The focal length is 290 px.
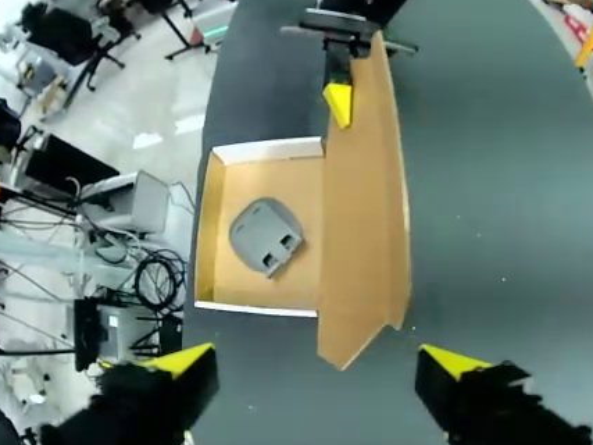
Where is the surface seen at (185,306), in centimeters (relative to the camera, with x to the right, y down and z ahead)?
(-15.2, 11.2, 36.4)

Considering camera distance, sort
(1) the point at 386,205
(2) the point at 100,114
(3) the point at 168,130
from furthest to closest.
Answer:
(2) the point at 100,114 > (3) the point at 168,130 > (1) the point at 386,205

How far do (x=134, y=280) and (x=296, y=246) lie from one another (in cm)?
110.3

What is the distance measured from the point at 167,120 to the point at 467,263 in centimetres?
169.6

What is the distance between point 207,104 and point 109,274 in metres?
0.981

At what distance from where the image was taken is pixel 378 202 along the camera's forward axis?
170 mm

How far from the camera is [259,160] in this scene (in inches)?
15.01

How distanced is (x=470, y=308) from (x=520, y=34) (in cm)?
52.7

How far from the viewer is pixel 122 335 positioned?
35.38 inches

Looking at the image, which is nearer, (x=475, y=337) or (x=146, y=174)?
(x=475, y=337)

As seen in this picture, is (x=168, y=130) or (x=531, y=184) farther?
(x=168, y=130)

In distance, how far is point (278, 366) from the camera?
1.034 ft

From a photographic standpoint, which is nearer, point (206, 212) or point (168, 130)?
point (206, 212)

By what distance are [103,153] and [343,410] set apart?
206.2 cm

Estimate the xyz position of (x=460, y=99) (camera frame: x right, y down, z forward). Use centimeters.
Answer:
(23.1, -18.0, 34.3)

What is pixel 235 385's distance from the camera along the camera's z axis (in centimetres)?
32.1

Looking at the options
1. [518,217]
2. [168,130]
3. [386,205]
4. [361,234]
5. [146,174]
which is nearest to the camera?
[386,205]

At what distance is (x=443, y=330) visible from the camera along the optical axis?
0.923 feet

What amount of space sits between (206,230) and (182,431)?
0.965 feet

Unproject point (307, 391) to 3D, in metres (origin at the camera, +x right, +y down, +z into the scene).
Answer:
(0.011, 0.197, 0.300)

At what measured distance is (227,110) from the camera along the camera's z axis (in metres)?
0.430

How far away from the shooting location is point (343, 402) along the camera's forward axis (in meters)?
0.286

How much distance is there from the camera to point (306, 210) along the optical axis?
35.2 centimetres
